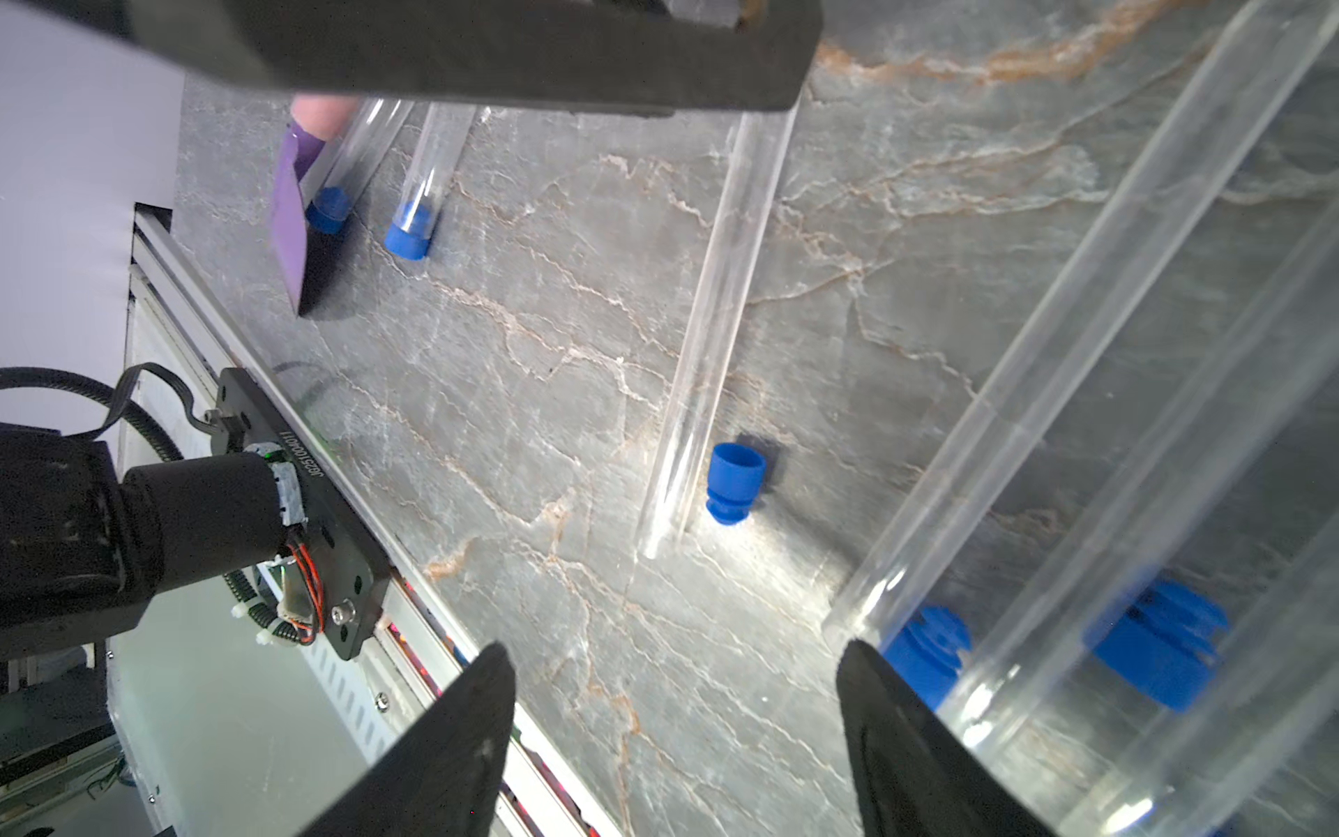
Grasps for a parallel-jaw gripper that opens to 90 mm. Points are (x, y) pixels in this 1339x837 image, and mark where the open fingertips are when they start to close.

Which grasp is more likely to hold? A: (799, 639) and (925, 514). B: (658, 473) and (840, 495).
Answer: B

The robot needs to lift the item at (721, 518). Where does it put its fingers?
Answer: [[686, 465], [799, 499]]

